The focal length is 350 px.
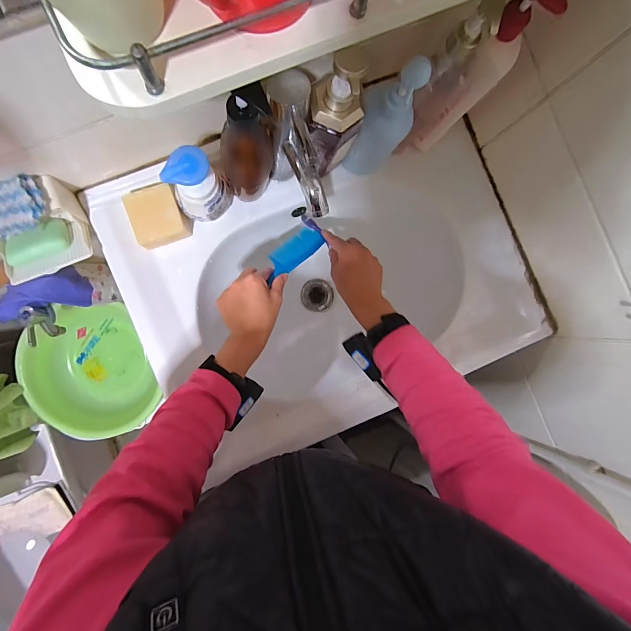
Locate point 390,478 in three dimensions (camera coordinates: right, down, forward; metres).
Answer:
(0.054, 0.121, 0.270)

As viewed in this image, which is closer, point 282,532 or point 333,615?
point 333,615

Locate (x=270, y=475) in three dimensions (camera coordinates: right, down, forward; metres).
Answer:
(-0.040, 0.137, 0.303)

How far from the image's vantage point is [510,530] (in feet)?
0.915

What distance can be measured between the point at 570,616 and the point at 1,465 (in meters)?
1.123

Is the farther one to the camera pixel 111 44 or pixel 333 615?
pixel 111 44

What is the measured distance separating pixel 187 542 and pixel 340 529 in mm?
102

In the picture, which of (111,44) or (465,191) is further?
(465,191)

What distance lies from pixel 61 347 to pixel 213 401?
677 mm

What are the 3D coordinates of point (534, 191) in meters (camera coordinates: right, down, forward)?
(0.313, -0.180, 0.540)

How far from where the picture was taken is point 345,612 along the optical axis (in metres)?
0.193

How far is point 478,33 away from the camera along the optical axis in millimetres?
389

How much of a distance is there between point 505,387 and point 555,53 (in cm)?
59.5

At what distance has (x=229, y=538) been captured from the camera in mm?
234

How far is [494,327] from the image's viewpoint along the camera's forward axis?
602mm

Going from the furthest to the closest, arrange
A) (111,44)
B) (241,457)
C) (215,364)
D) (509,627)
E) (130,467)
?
(241,457) → (215,364) → (130,467) → (111,44) → (509,627)

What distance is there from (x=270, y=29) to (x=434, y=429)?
15.21 inches

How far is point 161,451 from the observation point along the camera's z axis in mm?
332

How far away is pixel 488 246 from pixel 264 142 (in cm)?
39.1

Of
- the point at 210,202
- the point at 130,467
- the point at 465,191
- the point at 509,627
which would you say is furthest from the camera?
the point at 465,191

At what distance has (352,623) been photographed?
18.7cm

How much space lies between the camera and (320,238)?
56.9cm

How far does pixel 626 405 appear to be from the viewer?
56.1 centimetres
